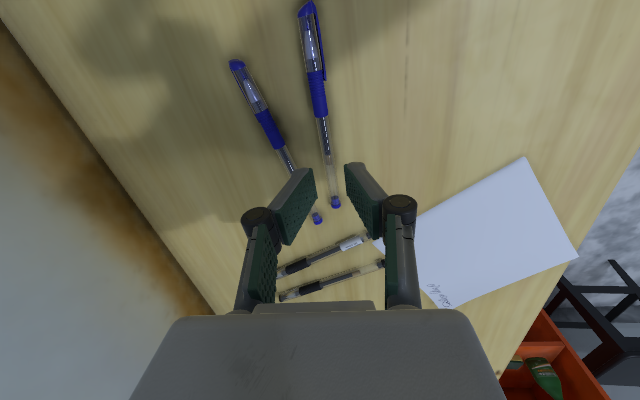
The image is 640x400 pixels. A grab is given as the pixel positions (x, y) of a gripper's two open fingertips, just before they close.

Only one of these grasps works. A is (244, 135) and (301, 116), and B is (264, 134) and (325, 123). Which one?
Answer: A

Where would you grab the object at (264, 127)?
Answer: [[257, 135], [278, 104]]

